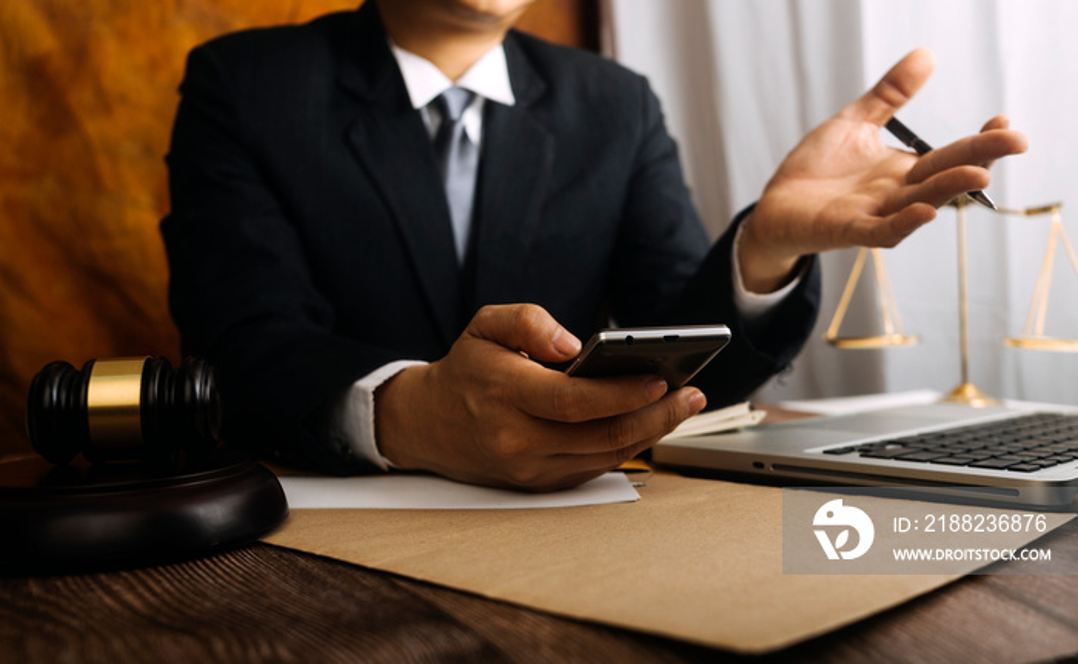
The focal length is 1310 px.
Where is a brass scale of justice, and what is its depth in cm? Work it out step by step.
Pixel: (963, 313)
Edges: (824, 335), (1077, 273)
Apparent size = √((1077 − 824)² + (335 − 273)²) = 260 px
Actual size ≈ 23.4 cm
Distance = focal length × actual size / apparent size = 1310 × 23.4 / 260 = 117.9 cm
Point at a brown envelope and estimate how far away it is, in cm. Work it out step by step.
Pixel: (616, 560)
Edges: (271, 535), (1035, 535)
Apparent size = 1035 − 271 = 764 px
Actual size ≈ 38.4 cm
Distance = focal length × actual size / apparent size = 1310 × 38.4 / 764 = 65.8 cm
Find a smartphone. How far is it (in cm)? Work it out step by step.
Pixel: (650, 352)
Edges: (565, 370), (729, 341)
Apparent size = √((729 − 565)² + (370 − 341)²) = 167 px
Actual size ≈ 8.6 cm
Distance = focal length × actual size / apparent size = 1310 × 8.6 / 167 = 67.5 cm
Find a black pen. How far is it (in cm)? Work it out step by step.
Pixel: (927, 148)
Edges: (887, 120), (997, 208)
Apparent size = √((997 − 887)² + (208 − 120)²) = 141 px
Actual size ≈ 9.8 cm
Distance = focal length × actual size / apparent size = 1310 × 9.8 / 141 = 91.0 cm
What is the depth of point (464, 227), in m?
1.186
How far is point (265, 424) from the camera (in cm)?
89.3
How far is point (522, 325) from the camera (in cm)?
73.7
